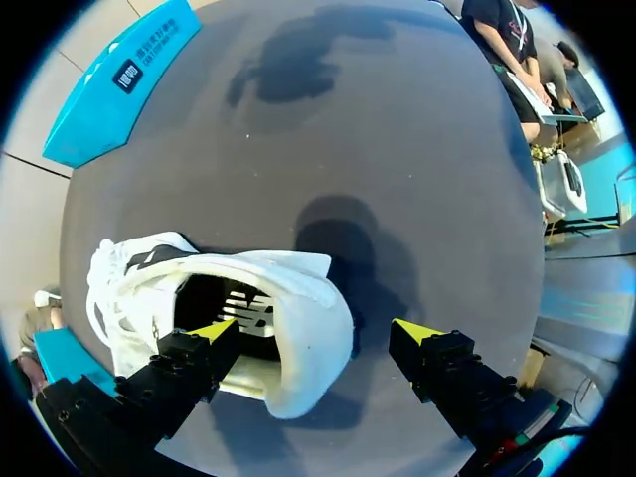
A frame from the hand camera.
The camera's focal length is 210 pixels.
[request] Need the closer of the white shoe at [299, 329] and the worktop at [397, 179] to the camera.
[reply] white shoe
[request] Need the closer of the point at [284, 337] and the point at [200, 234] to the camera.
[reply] point at [284, 337]
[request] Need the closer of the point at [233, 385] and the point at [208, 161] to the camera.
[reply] point at [233, 385]
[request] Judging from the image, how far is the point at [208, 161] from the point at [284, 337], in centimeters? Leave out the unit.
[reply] 20
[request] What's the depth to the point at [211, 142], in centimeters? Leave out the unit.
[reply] 19
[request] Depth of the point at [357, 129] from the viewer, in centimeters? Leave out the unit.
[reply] 19
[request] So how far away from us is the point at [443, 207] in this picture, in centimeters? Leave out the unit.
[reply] 17
